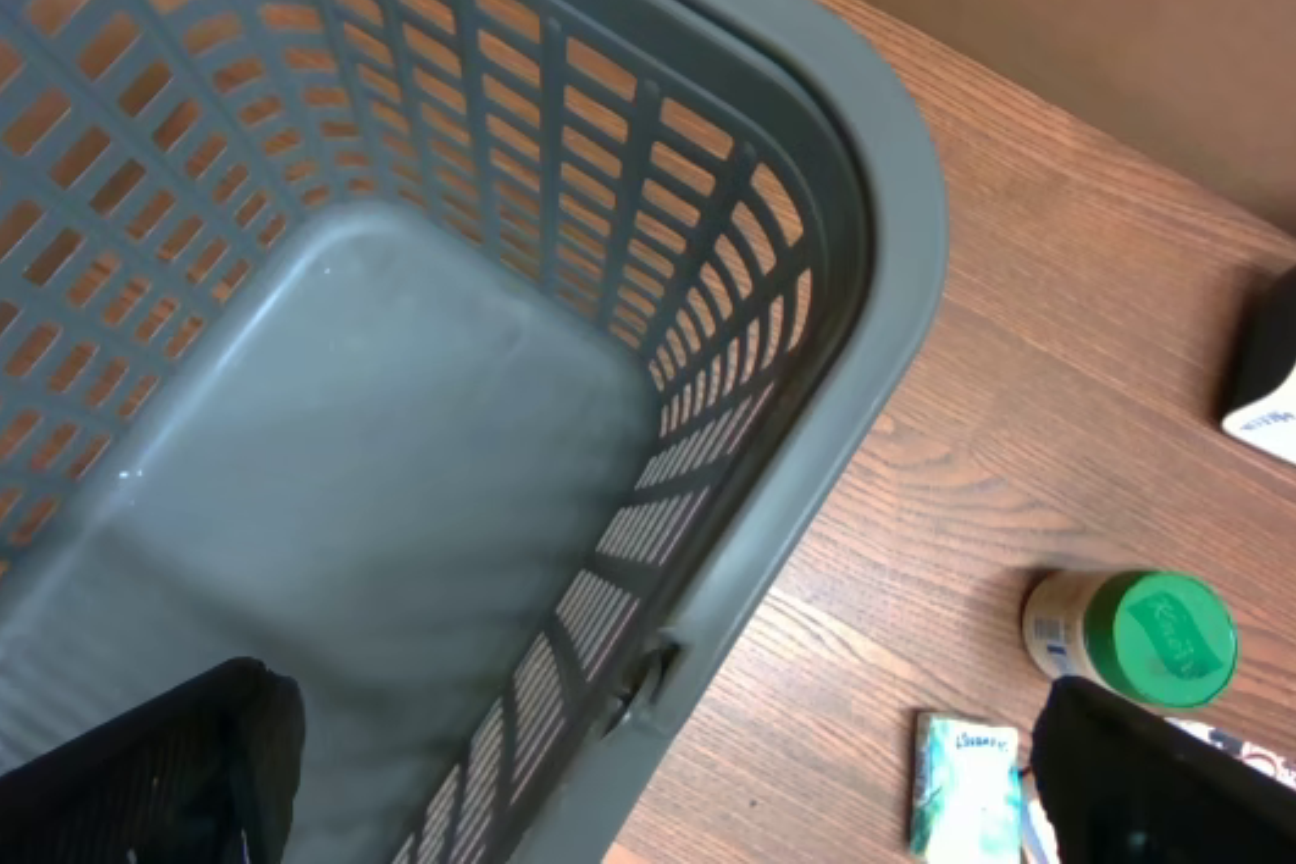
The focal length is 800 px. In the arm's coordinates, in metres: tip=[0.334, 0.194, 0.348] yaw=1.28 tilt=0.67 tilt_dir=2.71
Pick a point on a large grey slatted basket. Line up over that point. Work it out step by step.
Large grey slatted basket: at (855, 303)
Where the gripper would land: (611, 653)
Error right in the picture ≈ 0.056 m
Error up in the picture ≈ 0.081 m
Picture right, in the arm's axes = (cos(yaw), sin(yaw)) = (cos(1.28), sin(1.28)) = (0.287, 0.958)
Picture up, in the arm's axes = (-sin(yaw), cos(yaw)) = (-0.958, 0.287)
Move = error right * picture right + error up * picture up = 0.056 * (0.287, 0.958) + 0.081 * (-0.958, 0.287) = (-0.062, 0.077) m
Target = tip + move = (0.334, 0.194) + (-0.062, 0.077) = (0.272, 0.271) m
Distance to move = sqrt((-0.062)^2 + 0.077^2) = 0.099 m
Lined up before moving (within 0.02 m)? 0.099 >= 0.02, so no
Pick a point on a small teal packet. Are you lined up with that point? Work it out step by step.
Small teal packet: at (967, 779)
Where the gripper would land: (611, 653)
Error right in the picture ≈ 0.204 m
Error up in the picture ≈ -0.082 m
Picture right, in the arm's axes = (cos(yaw), sin(yaw)) = (cos(1.28), sin(1.28)) = (0.287, 0.958)
Picture up, in the arm's axes = (-sin(yaw), cos(yaw)) = (-0.958, 0.287)
Move = error right * picture right + error up * picture up = 0.204 * (0.287, 0.958) + (-0.082) * (-0.958, 0.287) = (0.137, 0.172) m
Target = tip + move = (0.334, 0.194) + (0.137, 0.172) = (0.471, 0.366) m
Distance to move = sqrt(0.137^2 + 0.172^2) = 0.220 m
Lined up (within 0.02 m)? 0.220 >= 0.02, so no
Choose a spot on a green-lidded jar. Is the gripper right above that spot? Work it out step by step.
Green-lidded jar: at (1133, 643)
Where the gripper would land: (611, 653)
Error right in the picture ≈ 0.265 m
Error up in the picture ≈ -0.009 m
Picture right, in the arm's axes = (cos(yaw), sin(yaw)) = (cos(1.28), sin(1.28)) = (0.287, 0.958)
Picture up, in the arm's axes = (-sin(yaw), cos(yaw)) = (-0.958, 0.287)
Move = error right * picture right + error up * picture up = 0.265 * (0.287, 0.958) + (-0.009) * (-0.958, 0.287) = (0.085, 0.251) m
Target = tip + move = (0.334, 0.194) + (0.085, 0.251) = (0.419, 0.445) m
Distance to move = sqrt(0.085^2 + 0.251^2) = 0.265 m
Lined up (within 0.02 m)? 0.265 >= 0.02, so no
